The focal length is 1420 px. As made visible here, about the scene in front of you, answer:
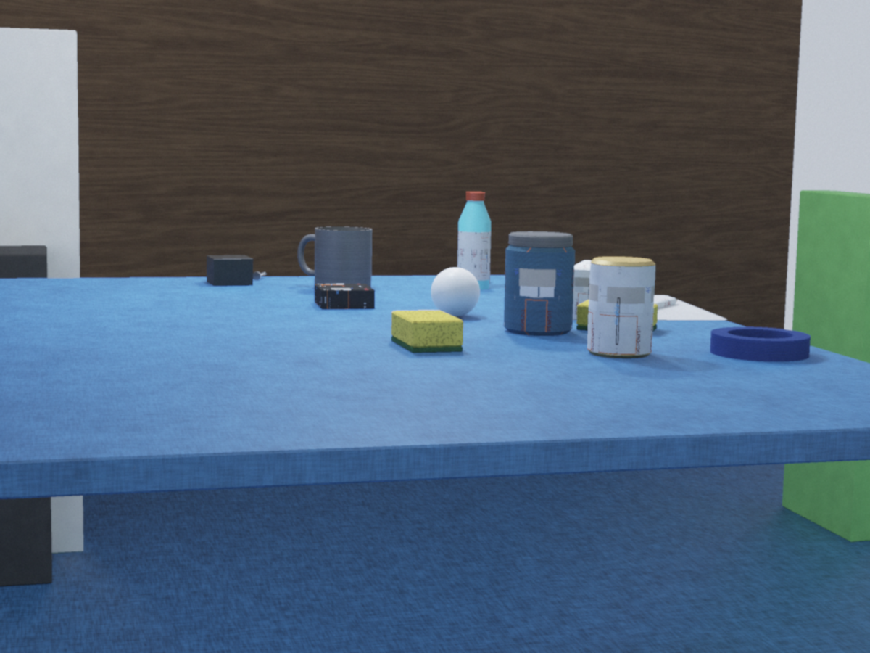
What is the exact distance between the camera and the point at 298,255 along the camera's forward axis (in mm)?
2259

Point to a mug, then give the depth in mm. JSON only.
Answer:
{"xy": [339, 255], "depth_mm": 2187}

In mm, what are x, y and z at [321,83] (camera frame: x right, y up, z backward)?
(-431, 920, -5402)

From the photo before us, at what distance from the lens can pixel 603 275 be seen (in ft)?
5.282

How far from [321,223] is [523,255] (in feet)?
12.349

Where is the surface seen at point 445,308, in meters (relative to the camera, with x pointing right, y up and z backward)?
(0.014, 0.024, -1.924)

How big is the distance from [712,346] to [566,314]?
20.3cm

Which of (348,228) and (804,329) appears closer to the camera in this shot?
(348,228)

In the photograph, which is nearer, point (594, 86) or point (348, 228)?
point (348, 228)

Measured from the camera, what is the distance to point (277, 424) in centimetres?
122.4

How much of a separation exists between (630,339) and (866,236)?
2.424 metres

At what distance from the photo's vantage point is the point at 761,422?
1.275 meters

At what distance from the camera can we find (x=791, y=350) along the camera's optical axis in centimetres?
162.2

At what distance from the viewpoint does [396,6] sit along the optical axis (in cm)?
557.7

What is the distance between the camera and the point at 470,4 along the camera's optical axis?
580.3 centimetres

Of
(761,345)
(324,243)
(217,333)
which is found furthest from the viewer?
(324,243)

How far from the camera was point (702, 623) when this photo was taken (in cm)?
325.5

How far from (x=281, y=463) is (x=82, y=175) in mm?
3923
